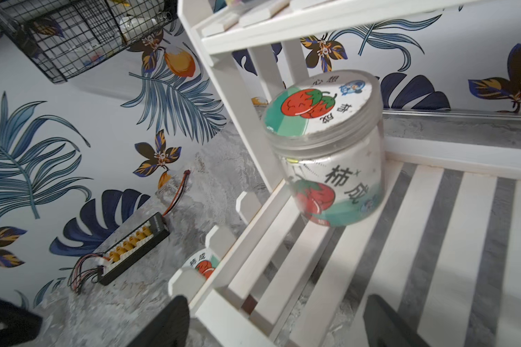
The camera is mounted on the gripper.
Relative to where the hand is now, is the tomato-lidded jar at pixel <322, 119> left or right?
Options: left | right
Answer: right
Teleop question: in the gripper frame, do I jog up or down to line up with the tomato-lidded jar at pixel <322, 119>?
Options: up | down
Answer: up
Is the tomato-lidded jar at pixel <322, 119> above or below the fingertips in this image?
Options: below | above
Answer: above
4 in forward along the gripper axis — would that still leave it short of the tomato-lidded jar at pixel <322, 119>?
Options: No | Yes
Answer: No
